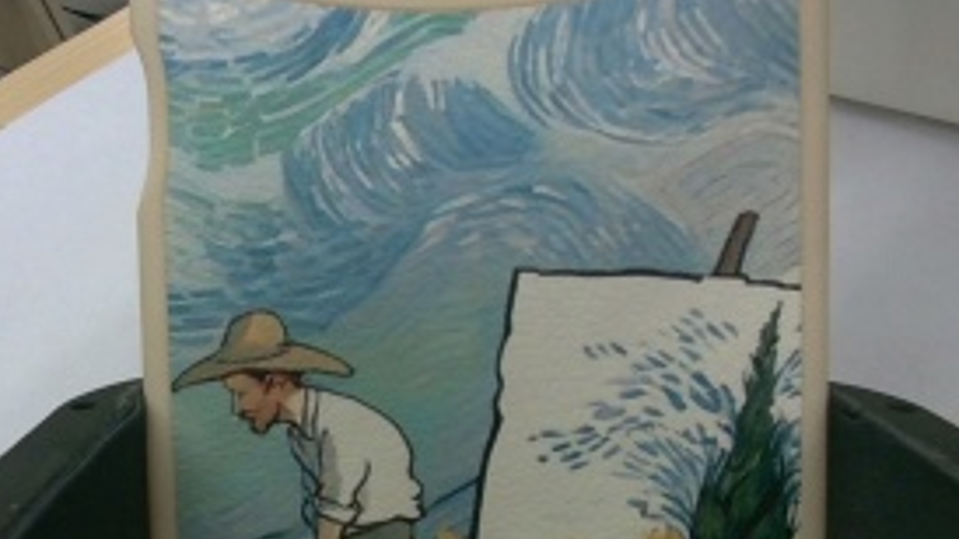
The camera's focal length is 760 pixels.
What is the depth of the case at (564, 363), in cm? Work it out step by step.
Actual span ~ 7.2 cm
Endpoints: (145, 363), (824, 363)
Span in the image = 824 - 145 = 679 px
Distance = focal length * actual span / span in the image = 760 * 7.2 / 679 = 8.1 cm
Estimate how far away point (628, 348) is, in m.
0.078
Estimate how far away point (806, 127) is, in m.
0.078
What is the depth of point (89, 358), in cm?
25.3
